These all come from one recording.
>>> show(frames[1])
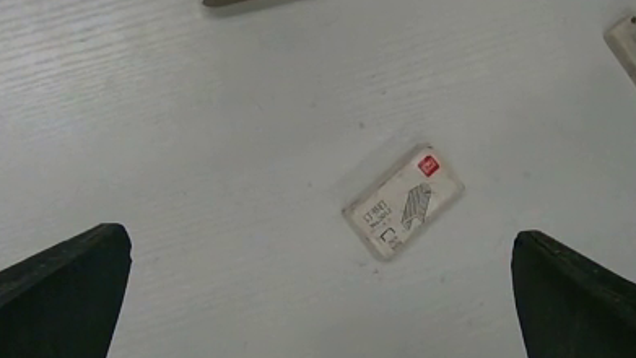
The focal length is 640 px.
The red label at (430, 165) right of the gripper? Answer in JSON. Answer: {"estimate": true}
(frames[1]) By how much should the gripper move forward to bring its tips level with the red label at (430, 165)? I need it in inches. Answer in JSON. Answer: {"estimate_in": 4.6}
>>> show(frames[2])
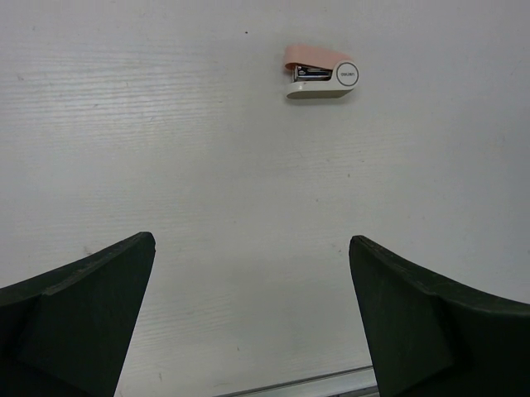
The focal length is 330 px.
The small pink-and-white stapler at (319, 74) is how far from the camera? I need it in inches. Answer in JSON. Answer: {"estimate_in": 11.0}
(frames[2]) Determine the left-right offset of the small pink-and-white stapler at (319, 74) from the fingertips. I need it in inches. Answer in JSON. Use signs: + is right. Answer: {"right_in": 2.1}
